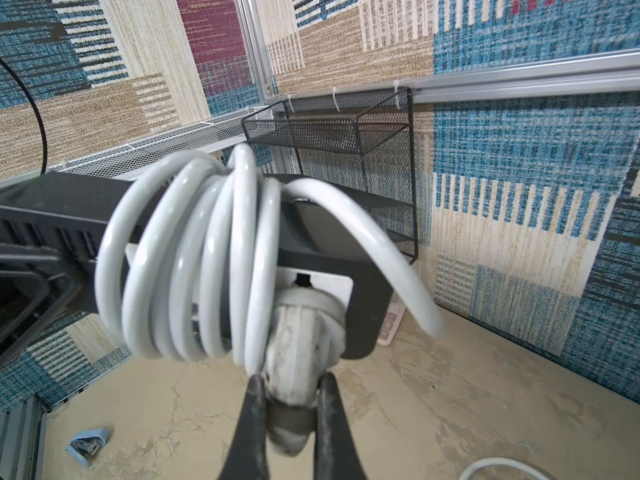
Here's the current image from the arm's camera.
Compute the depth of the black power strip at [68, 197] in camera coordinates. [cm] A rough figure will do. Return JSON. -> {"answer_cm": 11}
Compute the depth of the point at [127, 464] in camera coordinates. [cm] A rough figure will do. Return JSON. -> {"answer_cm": 41}
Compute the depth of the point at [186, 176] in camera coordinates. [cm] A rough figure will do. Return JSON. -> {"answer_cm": 9}
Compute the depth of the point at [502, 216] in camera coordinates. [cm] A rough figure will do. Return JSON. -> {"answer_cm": 46}
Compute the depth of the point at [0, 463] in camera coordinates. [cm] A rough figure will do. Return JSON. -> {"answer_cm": 44}
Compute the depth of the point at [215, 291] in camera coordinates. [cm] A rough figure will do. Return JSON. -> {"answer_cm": 9}
